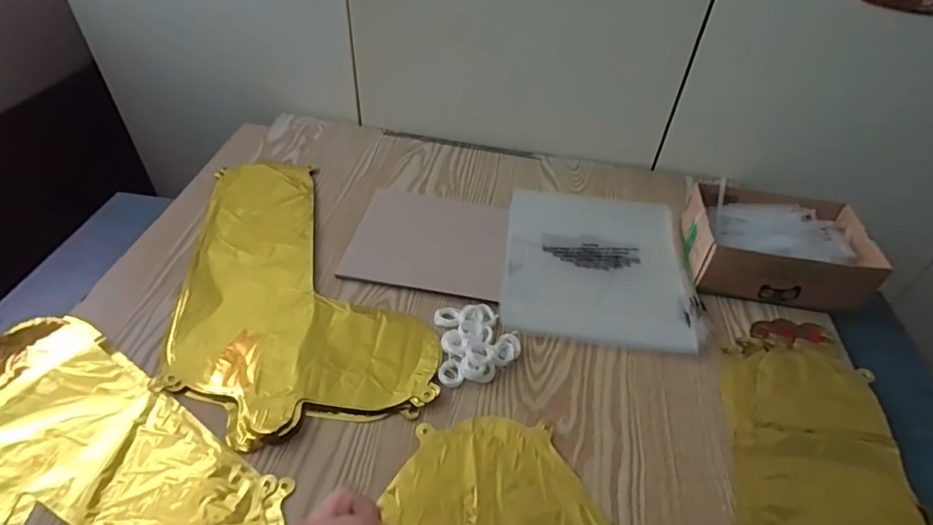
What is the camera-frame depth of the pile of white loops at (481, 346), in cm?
50.3
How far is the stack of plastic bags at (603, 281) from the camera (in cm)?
59.4
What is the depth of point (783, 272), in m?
0.557
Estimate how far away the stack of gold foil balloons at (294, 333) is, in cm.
56.3
